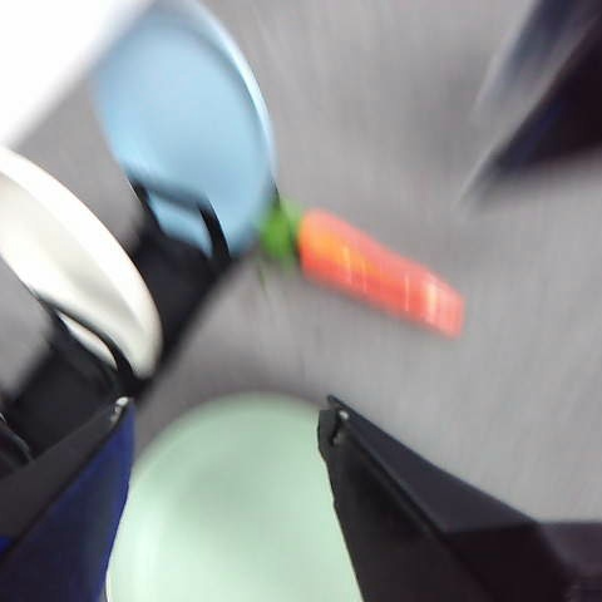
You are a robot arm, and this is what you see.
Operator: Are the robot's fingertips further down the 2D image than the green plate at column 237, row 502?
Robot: No.
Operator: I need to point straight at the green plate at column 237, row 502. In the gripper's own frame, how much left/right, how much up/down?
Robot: 6 mm to the right and 214 mm down.
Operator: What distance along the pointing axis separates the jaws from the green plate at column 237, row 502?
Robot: 227 mm.
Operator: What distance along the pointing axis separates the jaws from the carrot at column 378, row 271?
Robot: 340 mm.
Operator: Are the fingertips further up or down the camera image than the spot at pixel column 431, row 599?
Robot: Up.
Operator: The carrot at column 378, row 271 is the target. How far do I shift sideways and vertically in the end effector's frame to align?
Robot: 125 mm to the right and 71 mm down.
